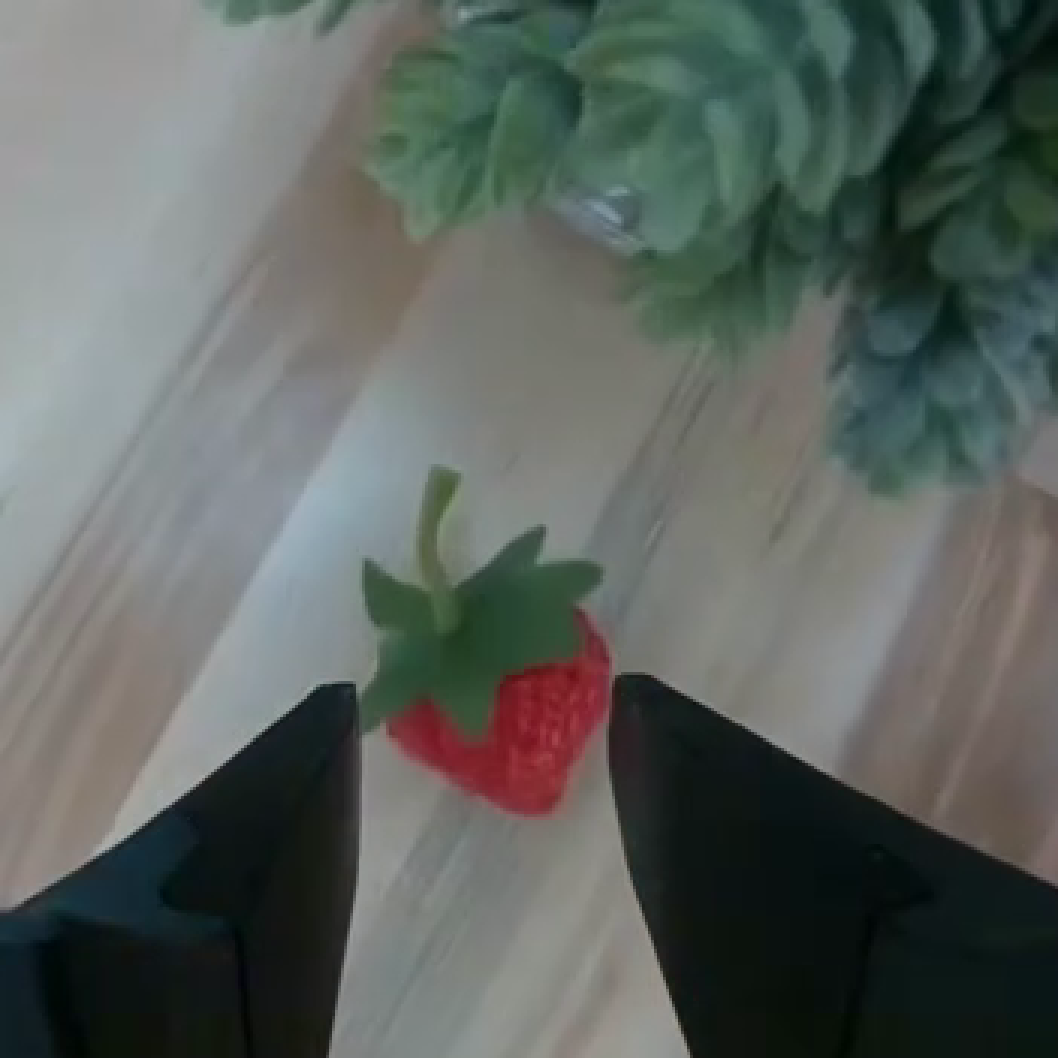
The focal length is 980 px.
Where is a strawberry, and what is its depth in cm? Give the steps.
Location: (507, 694)
Edge pixels: (413, 754), (541, 561)
Apparent span = √((541 - 413)² + (754 - 561)²) = 232 px
Physical span ≈ 3.7 cm
Depth = focal length × physical span / apparent span = 980 × 3.7 / 232 = 15.6 cm
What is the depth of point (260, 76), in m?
0.162
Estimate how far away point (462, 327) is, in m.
0.160
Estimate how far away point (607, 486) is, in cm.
15.9
